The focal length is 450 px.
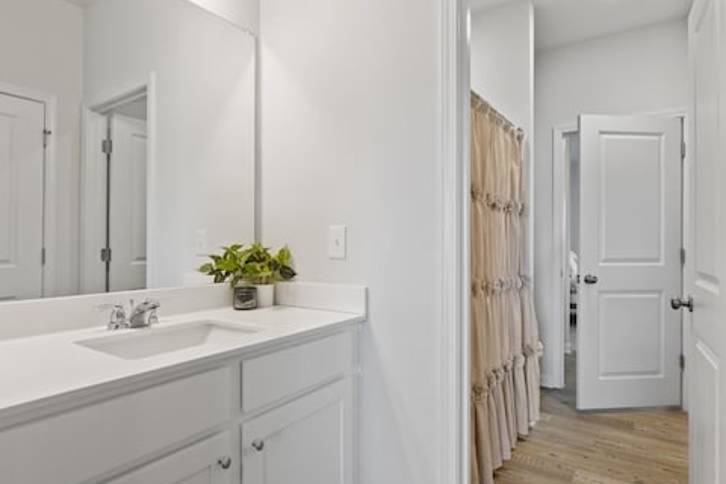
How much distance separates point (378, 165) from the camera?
162cm

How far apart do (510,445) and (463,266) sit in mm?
1428

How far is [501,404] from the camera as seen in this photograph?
2.28 m

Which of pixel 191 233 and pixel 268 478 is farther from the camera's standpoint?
pixel 191 233

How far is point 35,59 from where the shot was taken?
4.12ft

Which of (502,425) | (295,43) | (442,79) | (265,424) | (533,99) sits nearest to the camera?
(265,424)

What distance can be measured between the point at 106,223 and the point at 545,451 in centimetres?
241

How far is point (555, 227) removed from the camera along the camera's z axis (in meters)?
3.63

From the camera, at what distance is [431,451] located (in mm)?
1496

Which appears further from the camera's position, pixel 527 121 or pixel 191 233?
pixel 527 121

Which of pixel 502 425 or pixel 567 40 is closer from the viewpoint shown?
pixel 502 425

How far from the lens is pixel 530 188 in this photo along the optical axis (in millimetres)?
3283

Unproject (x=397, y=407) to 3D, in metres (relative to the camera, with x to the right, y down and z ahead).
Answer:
(0.11, 0.57, 1.56)

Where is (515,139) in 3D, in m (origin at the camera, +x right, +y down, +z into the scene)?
(0.93, -0.63, 2.86)

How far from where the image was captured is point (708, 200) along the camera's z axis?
144 centimetres

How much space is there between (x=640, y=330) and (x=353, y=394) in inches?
99.6

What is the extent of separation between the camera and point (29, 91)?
4.08 feet

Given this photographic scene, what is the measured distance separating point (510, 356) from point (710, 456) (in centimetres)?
110

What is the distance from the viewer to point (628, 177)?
3.22 m

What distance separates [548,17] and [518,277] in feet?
6.57

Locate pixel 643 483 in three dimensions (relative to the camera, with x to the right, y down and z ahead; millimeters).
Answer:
(1311, 1133, 2179)

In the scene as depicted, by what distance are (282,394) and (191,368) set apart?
1.08 ft

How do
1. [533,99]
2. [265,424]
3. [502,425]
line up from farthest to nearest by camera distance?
[533,99] > [502,425] > [265,424]
